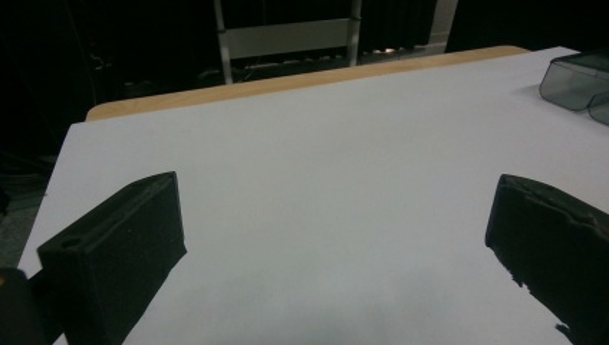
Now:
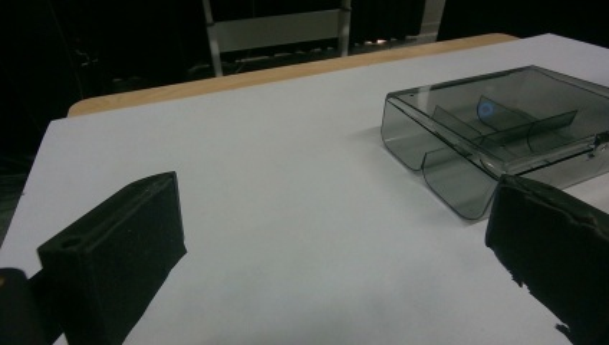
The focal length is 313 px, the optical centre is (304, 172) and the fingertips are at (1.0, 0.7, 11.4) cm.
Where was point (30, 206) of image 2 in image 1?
[52, 207]
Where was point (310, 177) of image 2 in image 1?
[322, 184]
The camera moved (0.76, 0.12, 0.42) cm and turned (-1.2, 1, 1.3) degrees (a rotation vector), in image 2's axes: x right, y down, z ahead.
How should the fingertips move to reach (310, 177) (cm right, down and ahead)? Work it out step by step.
Match in image 1: (322, 184)
Lens distortion: small
Corrected for the turn = (322, 184) rotated by (1.2, -1, -1.3) degrees = (317, 177)
Shift in x = 317 - 310 = 7 px, too small to triangulate
Depth by eye ≈ 25.9 cm
Right of the camera = (x - centre x) * depth / focal length = (310 - 304) * 25.9 / 313 = 0.5 cm
Down from the camera = (y - centre y) * depth / focal length = (177 - 172) * 25.9 / 313 = 0.4 cm
From the fingertips = (right, down, depth) - fingertips = (0.5, 0.4, 25.9) - (1.0, 0.7, 11.4) = (-0.5, -0.3, 14.5) cm
Would the fingertips close on that exact spot? no
